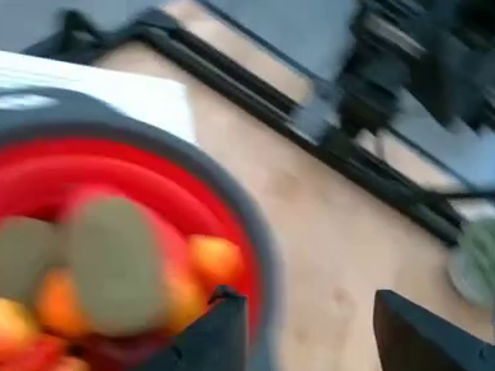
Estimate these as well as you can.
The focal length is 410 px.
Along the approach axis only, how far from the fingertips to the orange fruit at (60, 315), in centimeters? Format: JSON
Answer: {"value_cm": 9.3}
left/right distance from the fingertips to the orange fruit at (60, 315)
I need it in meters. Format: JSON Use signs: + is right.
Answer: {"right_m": -0.123}
